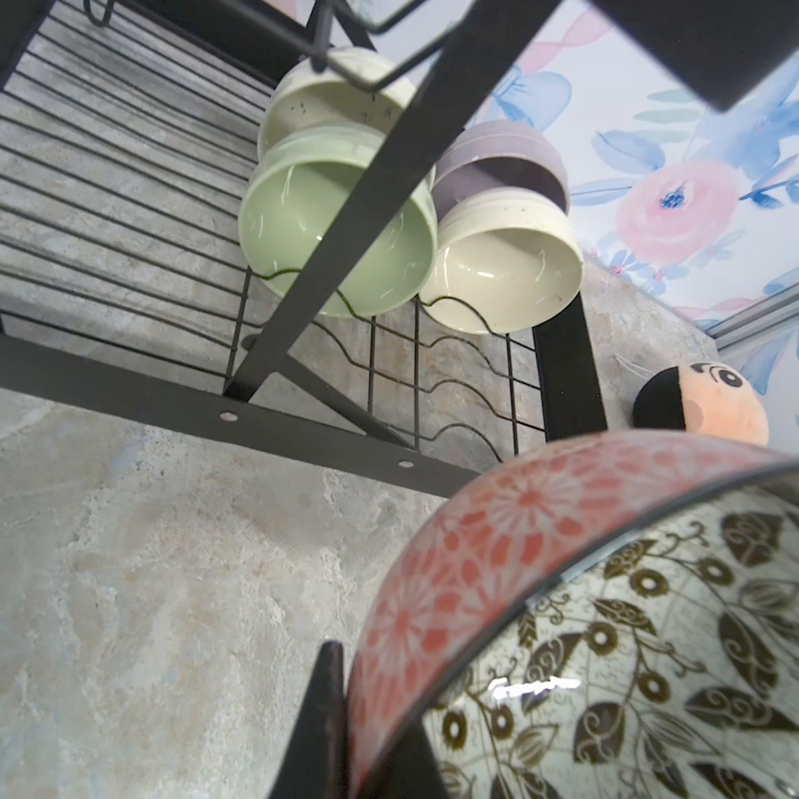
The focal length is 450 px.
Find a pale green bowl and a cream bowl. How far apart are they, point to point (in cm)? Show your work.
Pale green bowl: at (291, 198), depth ≈ 27.0 cm
Cream bowl: at (509, 256), depth ≈ 33.8 cm
Offset in the image plane ≈ 15.5 cm
Depth offset = 33.8 - 27.0 = 6.8 cm
Distance = sqrt(offset in the image plane^2 + depth offset^2) = sqrt(15.5^2 + 6.8^2) = 16.9 cm
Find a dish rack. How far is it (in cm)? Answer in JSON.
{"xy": [56, 156], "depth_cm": 26.9}
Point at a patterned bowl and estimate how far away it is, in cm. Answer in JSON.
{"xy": [651, 620], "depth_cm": 11.9}
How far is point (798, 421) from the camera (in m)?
0.577
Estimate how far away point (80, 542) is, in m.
0.210
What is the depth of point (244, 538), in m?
0.246
